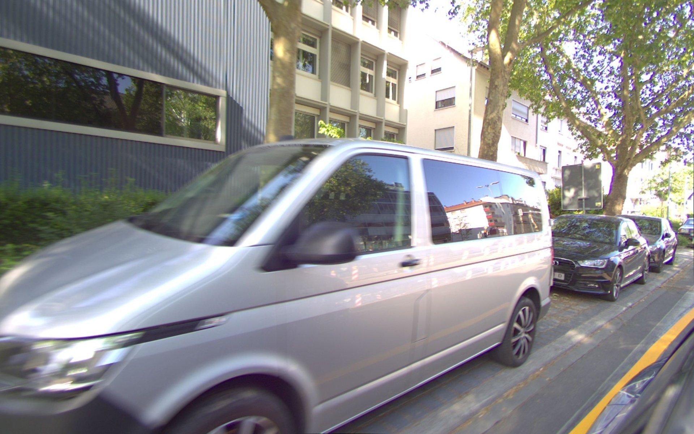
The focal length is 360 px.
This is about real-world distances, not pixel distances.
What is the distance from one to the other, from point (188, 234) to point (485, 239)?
7.23 feet

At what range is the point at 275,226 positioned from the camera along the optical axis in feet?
11.4

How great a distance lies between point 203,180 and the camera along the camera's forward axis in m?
2.91

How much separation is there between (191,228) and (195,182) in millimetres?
1192

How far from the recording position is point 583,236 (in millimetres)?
8037

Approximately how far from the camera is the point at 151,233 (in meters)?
1.92

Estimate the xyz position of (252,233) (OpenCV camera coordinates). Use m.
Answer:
(-0.86, 0.19, 3.46)

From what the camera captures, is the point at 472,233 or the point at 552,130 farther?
the point at 552,130

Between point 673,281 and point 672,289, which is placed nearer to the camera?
point 672,289

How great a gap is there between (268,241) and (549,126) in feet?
126

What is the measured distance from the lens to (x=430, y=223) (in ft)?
8.14

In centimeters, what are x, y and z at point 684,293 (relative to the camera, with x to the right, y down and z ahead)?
(668, 151, 700)

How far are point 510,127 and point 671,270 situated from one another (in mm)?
21767

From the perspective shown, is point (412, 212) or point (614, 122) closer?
point (412, 212)

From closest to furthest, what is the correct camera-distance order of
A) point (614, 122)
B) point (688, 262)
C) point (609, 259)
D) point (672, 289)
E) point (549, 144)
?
point (609, 259)
point (672, 289)
point (688, 262)
point (614, 122)
point (549, 144)

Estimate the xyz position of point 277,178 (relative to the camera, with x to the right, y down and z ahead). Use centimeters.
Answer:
(-36, -18, 198)

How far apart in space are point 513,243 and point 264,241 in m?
2.28

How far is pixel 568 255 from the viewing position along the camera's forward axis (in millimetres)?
6323

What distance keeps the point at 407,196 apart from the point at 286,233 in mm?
1514

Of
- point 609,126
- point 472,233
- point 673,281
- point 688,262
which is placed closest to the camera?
point 472,233

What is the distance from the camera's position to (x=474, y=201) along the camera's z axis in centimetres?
293

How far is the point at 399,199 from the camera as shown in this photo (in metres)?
2.44

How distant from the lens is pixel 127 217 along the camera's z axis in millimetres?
2371
